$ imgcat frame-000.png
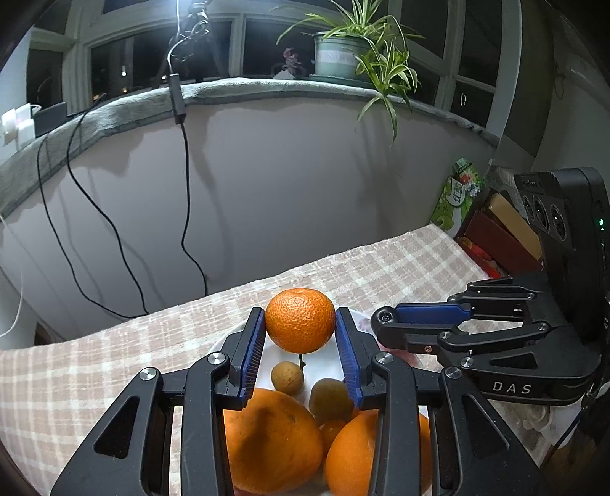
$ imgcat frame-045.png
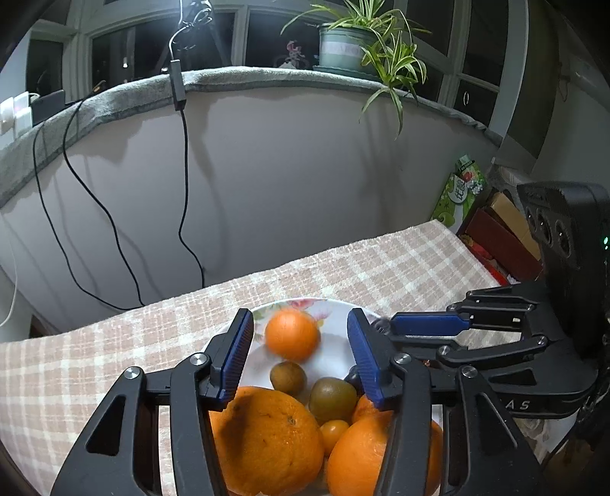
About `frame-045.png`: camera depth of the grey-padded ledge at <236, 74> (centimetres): 22.9
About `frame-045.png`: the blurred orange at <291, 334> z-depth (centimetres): 15.3
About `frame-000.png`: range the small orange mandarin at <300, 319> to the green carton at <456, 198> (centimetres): 75.3
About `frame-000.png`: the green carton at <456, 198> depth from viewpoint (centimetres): 62.6
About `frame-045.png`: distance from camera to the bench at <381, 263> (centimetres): 27.4
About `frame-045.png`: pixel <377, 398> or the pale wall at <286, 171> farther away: pale wall at <286, 171>
